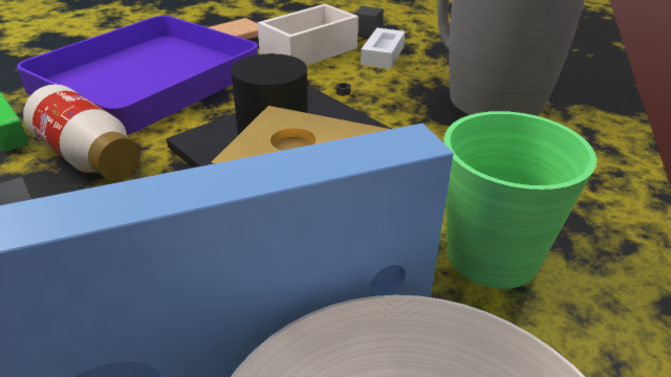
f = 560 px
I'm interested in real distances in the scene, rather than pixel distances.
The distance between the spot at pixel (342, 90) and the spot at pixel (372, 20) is 5.7 in.
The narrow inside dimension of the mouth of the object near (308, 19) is 1.7 in.
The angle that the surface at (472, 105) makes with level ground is 79 deg.
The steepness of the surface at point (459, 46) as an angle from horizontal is 86 deg.
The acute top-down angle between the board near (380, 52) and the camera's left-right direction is 72 deg.
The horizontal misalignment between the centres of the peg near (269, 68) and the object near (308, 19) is 8.5 in.
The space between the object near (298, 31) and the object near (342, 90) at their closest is 2.4 in.
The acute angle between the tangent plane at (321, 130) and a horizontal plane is 0 deg.
